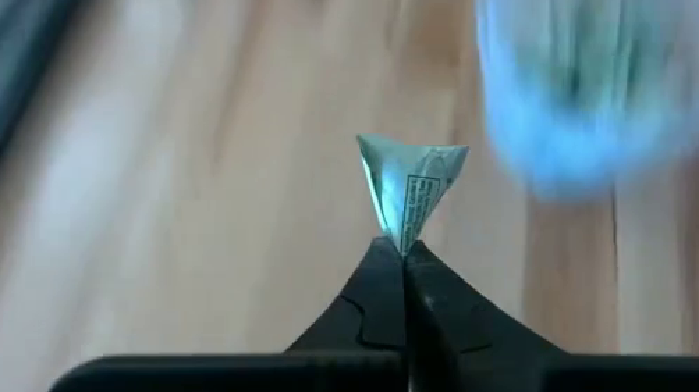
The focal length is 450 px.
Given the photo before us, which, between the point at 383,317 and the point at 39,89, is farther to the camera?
the point at 39,89

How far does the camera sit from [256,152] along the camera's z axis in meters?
0.265

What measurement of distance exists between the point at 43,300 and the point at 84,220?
48 mm

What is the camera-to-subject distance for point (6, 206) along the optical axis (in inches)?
10.99

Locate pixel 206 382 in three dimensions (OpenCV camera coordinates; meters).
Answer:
(-0.011, 0.015, 0.036)

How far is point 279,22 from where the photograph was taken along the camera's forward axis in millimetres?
299

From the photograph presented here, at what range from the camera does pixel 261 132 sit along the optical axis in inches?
10.60

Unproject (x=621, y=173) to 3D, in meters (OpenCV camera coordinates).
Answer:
(0.139, -0.012, 0.226)

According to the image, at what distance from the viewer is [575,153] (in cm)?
23.1

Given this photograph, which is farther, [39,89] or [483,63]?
[39,89]

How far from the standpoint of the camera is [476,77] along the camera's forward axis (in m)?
0.260

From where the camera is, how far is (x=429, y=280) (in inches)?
3.28

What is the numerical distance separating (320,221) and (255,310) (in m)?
0.056

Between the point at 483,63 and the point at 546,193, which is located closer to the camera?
the point at 546,193

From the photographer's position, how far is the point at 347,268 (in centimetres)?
23.2

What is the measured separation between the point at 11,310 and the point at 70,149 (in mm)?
99

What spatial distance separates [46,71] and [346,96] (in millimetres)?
215

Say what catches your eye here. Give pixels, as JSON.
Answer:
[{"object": "packet", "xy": [401, 235]}]
